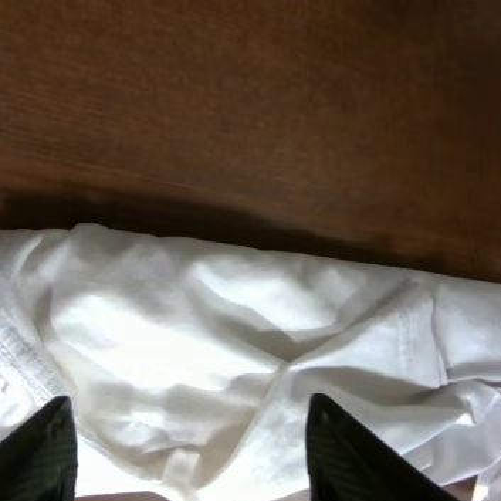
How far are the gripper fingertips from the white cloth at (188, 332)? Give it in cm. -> about 9.0 centimeters
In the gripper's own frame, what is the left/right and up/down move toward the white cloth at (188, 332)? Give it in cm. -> left 0.2 centimeters, then down 3.7 centimeters
